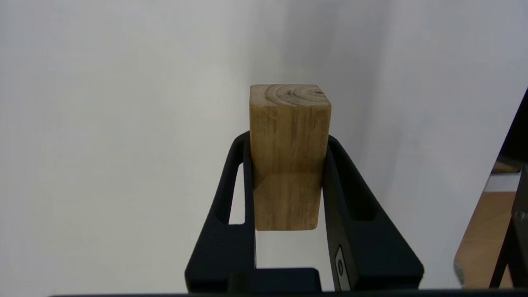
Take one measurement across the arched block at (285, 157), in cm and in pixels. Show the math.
Actual span ≈ 2.8 cm
Opposite edges: (251, 157), (324, 157)
Apparent span = 324 − 251 = 73 px
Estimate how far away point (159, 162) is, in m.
0.216
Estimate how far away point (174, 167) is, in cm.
21.8
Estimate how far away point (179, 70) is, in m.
0.184
